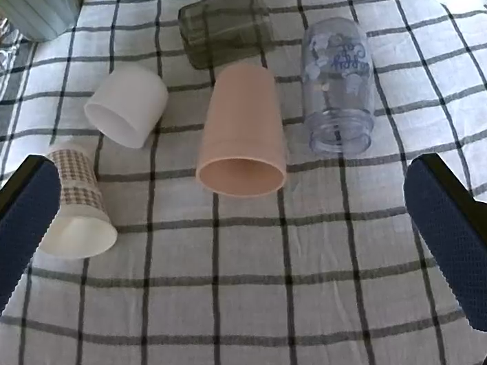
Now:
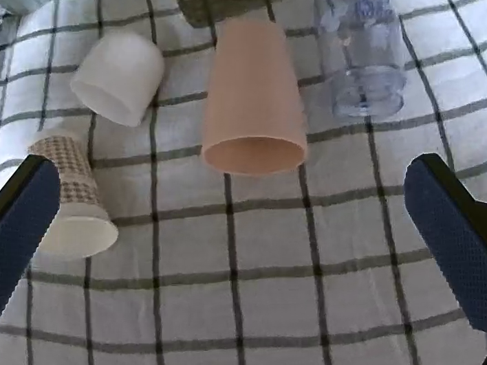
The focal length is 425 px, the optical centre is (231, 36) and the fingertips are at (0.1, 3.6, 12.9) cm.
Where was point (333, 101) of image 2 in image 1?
[311, 137]
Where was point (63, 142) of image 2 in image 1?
[74, 155]
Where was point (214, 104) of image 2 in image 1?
[210, 132]
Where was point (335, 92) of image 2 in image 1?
[313, 129]
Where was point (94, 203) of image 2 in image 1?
[97, 207]
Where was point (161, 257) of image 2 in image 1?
[153, 261]
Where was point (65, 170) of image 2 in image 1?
[75, 178]
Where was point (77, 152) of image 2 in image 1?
[86, 164]
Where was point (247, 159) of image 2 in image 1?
[235, 179]
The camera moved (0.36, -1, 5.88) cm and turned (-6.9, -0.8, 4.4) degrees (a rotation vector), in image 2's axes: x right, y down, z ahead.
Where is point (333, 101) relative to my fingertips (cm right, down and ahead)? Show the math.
Match in image 1: (311, 137)
Lens distortion: small
Corrected for the turn = (311, 137) rotated by (6.9, 0.8, -4.4) degrees = (321, 78)
Disparity in y = 78 - 101 = -23 px
Pixels from centre = 78 - 36 = 42 px
Depth = (focal length × move down - pixels from centre × move ahead) / disparity = (425 × (-1) - 42 × 5.88) / (-23) = (-425 - 246.96) / (-23) = -671.96 / (-23) = 29.2 cm
Right of the camera ≈ 7.3 cm
Down from the camera ≈ 4.6 cm
Offset = (right, down, depth) - fingertips = (7.3, 4.6, 29.2) - (0.1, 3.6, 12.9) = (7.2, 1.0, 16.3) cm
Between the fingers? no
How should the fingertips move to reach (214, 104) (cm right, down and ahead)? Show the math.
Match in image 1: (210, 132)
Lens distortion: small
Corrected for the turn = (210, 132) rotated by (6.9, 0.8, -4.4) degrees = (222, 80)
Disparity in y = 80 - 104 = -24 px
Pixels from centre = 80 - 36 = 44 px
Depth = (focal length × move down - pixels from centre × move ahead) / disparity = (425 × (-1) - 44 × 5.88) / (-24) = (-425 - 258.72) / (-24) = -683.72 / (-24) = 28.5 cm
Right of the camera = (x - centre x) × depth / focal length = (214 - 231) × 28.5 / 425 = -1.1 cm
Down from the camera = (y - centre y) × depth / focal length = (104 - 36) × 28.5 / 425 = 4.6 cm
Offset = (right, down, depth) - fingertips = (-1.1, 4.6, 28.5) - (0.1, 3.6, 12.9) = (-1.2, 1.0, 15.6) cm
Between the fingers? no
